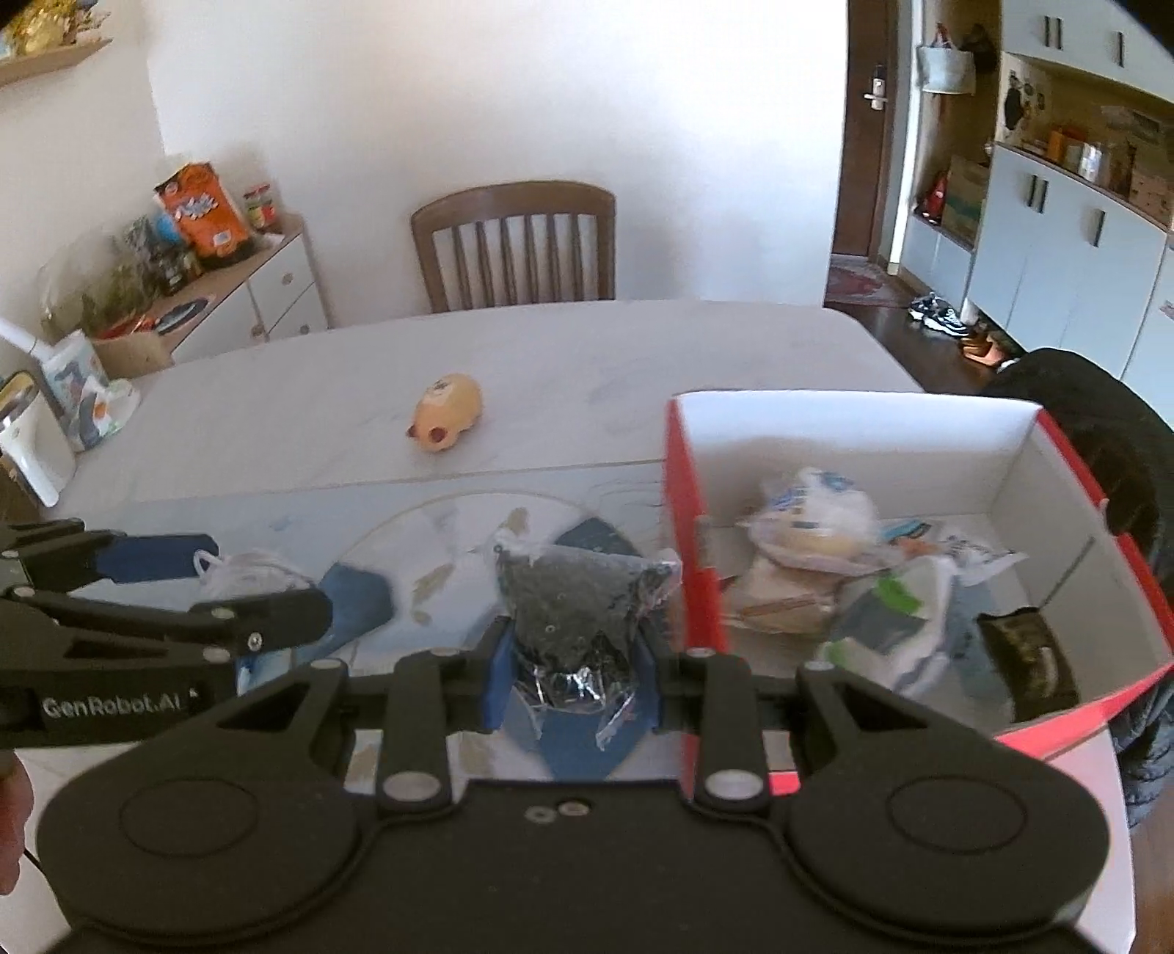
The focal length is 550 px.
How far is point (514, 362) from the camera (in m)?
0.54
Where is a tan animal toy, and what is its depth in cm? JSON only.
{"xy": [446, 412], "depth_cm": 42.1}
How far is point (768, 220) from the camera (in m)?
1.11
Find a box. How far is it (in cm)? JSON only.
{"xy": [968, 177], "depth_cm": 166.3}
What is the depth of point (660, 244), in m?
1.17
